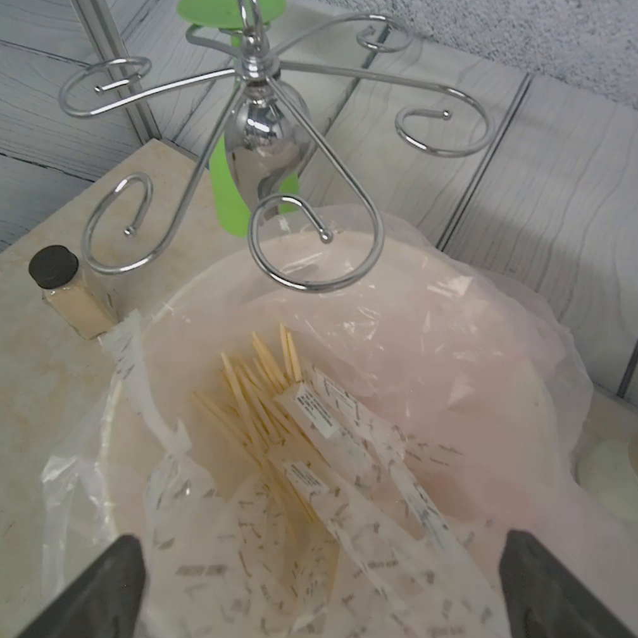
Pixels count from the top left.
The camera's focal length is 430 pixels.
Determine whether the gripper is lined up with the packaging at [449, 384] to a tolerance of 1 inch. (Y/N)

N

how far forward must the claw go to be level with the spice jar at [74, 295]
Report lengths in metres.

0.315 metres

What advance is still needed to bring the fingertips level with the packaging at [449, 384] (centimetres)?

11.0 centimetres

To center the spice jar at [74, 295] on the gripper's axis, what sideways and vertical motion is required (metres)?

Left 0.253 metres, down 0.097 metres

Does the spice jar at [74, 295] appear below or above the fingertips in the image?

Above

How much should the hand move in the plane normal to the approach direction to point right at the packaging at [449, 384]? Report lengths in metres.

Right 0.060 metres, down 0.042 metres

